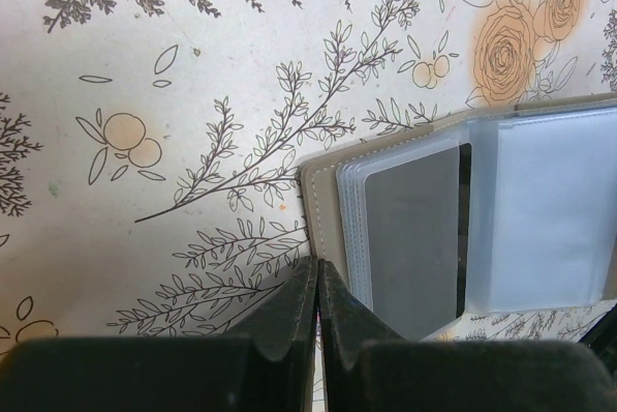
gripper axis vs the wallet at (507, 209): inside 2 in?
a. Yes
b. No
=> b. No
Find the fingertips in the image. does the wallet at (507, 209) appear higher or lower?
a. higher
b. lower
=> a. higher
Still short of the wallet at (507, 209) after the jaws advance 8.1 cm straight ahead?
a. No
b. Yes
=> a. No
